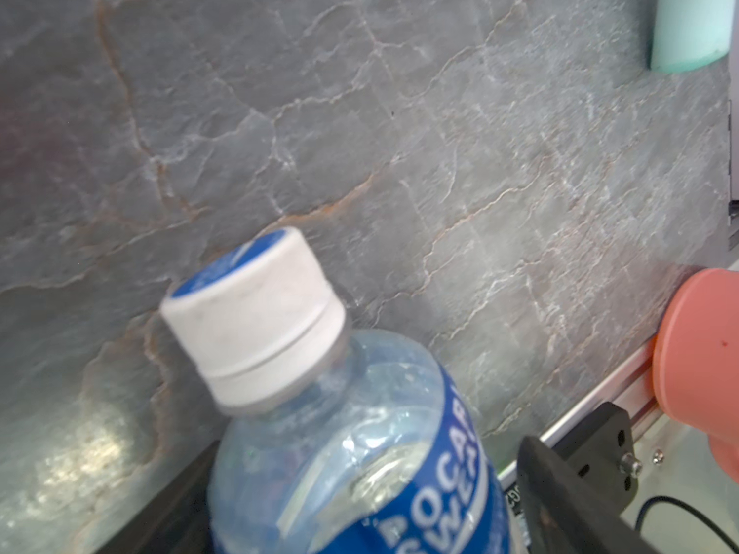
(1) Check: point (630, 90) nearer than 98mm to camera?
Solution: Nope.
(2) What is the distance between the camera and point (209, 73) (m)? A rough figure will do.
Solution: 0.09m.
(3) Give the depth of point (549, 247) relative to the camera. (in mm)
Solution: 149mm.
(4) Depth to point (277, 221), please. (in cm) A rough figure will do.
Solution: 10cm.
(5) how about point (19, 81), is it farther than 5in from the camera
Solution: Nope.
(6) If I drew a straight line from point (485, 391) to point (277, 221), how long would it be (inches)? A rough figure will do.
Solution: 4in.
